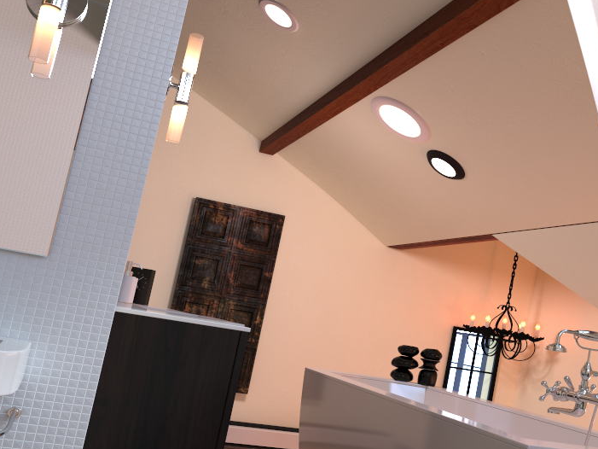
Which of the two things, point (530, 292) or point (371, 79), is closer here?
point (371, 79)

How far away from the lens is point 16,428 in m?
1.67

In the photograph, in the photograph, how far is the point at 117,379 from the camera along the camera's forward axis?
197 cm

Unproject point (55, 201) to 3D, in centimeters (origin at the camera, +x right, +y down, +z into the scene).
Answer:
(-54, -5, 171)

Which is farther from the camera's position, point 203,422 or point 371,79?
point 371,79

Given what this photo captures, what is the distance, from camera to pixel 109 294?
175 cm

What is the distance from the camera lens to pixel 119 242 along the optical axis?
176 centimetres

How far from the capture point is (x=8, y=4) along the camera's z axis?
1737 mm

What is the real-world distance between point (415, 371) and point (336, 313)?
2.57 feet

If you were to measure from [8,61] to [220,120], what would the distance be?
12.3 ft

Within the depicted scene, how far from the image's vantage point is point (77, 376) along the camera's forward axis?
67.4 inches

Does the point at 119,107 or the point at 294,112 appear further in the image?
the point at 294,112

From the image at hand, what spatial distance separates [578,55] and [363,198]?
8.78 ft

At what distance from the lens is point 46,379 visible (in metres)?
1.69

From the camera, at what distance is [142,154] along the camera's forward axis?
1.80 m

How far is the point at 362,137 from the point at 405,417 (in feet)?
6.46

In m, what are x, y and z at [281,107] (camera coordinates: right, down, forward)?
(-0.11, -0.72, 4.69)

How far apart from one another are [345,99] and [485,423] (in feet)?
5.74

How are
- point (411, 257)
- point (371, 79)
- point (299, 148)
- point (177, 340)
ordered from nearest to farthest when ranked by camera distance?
point (177, 340) < point (371, 79) < point (299, 148) < point (411, 257)

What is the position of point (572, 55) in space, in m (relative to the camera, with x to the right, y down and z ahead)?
(0.95, -0.59, 2.61)

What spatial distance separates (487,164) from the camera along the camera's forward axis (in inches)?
144

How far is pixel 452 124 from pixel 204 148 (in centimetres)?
229

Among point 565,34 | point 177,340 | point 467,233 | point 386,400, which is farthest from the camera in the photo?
point 467,233
